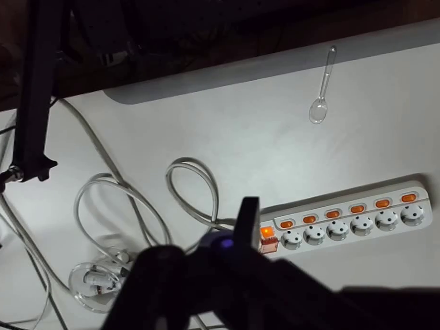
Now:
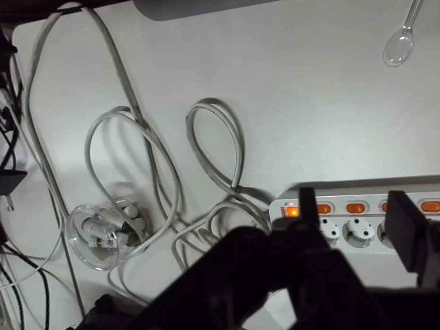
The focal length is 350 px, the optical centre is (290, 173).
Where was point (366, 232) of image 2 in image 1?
[318, 234]
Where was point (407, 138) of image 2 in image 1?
[333, 166]
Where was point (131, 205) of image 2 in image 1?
[122, 252]
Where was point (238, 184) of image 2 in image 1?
[216, 217]
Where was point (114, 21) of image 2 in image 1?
[86, 107]
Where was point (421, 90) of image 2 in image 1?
[337, 136]
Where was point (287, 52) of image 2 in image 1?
[241, 119]
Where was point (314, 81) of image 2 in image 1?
[264, 137]
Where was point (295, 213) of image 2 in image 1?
[266, 231]
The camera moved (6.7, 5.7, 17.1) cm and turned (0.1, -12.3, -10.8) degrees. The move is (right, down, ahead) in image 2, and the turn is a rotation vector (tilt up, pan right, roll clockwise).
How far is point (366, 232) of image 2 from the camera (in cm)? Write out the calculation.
Match in image 1: (318, 234)
Lens distortion: small
Without the rotation = (318, 234) rotated by (-0.1, 12.3, 10.8) degrees = (383, 249)
Shift in x = 383 - 366 = 17 px
Pixels from centre = 383 - 290 = 93 px
Depth = (focal length * move right - pixels from centre * move ahead) / shift = (350 * 6.7 - 93 * 17.1) / 17 = (2345 - 1590.3) / 17 = 754.7 / 17 = 44.4 cm
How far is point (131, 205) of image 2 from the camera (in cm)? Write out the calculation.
Match in image 1: (122, 252)
Lens distortion: small
Without the rotation = (122, 252) rotated by (-0.1, 12.3, 10.8) degrees = (196, 223)
Shift in x = 196 - 131 = 65 px
Pixels from centre = 196 - 290 = -94 px
Depth = (focal length * move right - pixels from centre * move ahead) / shift = (350 * 6.7 - (-94) * 17.1) / 65 = (2345 - (-1607.4)) / 65 = 3952.4 / 65 = 60.8 cm
